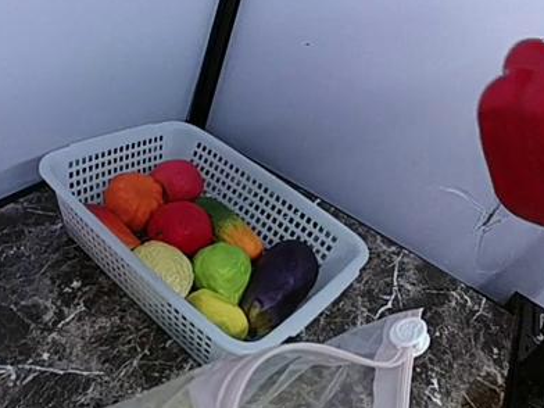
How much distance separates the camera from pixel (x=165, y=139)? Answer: 669 mm
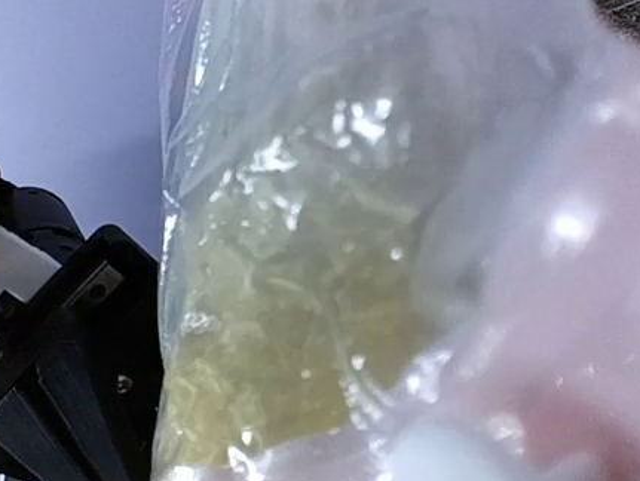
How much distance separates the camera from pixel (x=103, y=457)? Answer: 121 mm
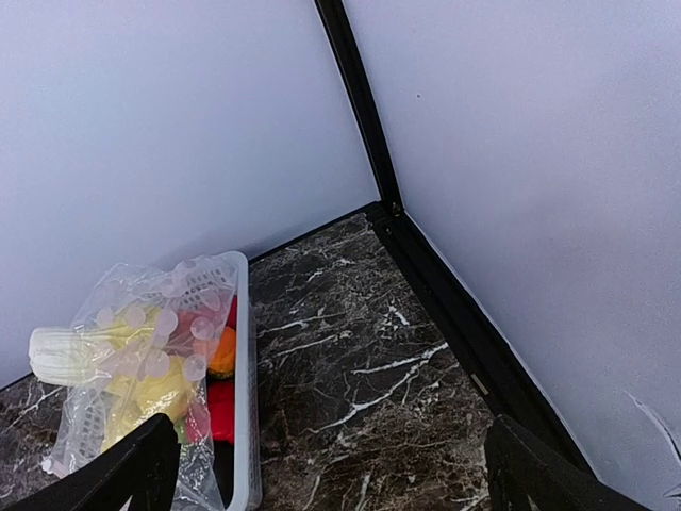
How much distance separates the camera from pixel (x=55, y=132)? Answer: 419 mm
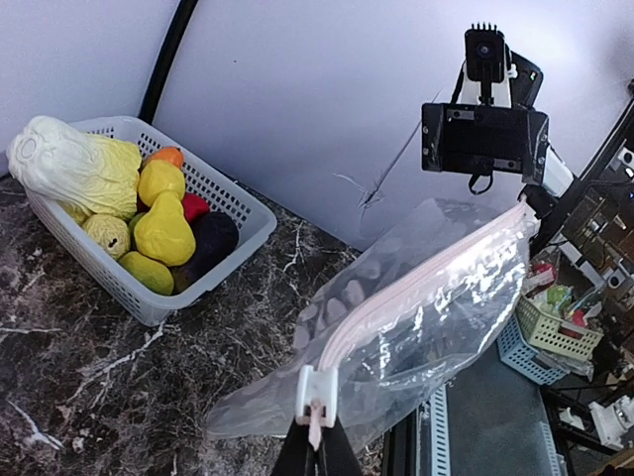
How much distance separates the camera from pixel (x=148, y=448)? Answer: 264 mm
